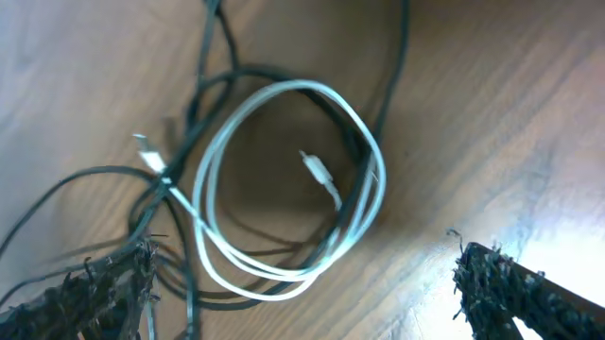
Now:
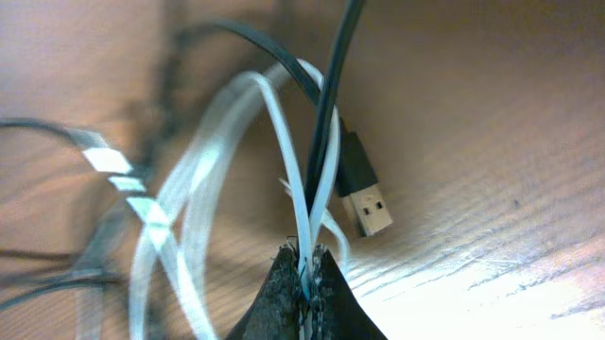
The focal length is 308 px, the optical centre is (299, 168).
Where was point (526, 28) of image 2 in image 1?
[373, 39]
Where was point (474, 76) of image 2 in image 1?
[354, 82]
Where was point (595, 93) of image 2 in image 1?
[430, 63]
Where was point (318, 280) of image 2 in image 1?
on the gripper
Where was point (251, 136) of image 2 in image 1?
[232, 178]
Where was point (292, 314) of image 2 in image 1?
on the gripper
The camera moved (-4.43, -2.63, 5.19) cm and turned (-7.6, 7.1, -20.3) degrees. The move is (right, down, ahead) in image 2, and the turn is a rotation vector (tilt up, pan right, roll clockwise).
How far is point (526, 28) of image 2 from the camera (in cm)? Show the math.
Match in image 1: (373, 39)
Lens distortion: small
Without the rotation = (373, 39) rotated by (7.6, -7.1, 20.3) degrees = (386, 23)
Shift in x = 386 − 526 = -140 px
Pixels from centre = 386 − 299 = 87 px
Depth = (focal length × move right − pixels from centre × move ahead) ÷ shift = (308 × (-4.43) − 87 × 5.19) ÷ (-140) = (-1364.44 − 451.53) ÷ (-140) = -1815.97 ÷ (-140) = 13.0 cm
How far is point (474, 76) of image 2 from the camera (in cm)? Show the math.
Match in image 1: (354, 82)
Lens distortion: small
Without the rotation = (354, 82) rotated by (7.6, -7.1, 20.3) degrees = (352, 58)
Shift in x = 352 − 474 = -122 px
Pixels from centre = 352 − 299 = 53 px
Depth = (focal length × move right − pixels from centre × move ahead) ÷ shift = (308 × (-4.43) − 53 × 5.19) ÷ (-122) = (-1364.44 − 275.07) ÷ (-122) = -1639.51 ÷ (-122) = 13.4 cm
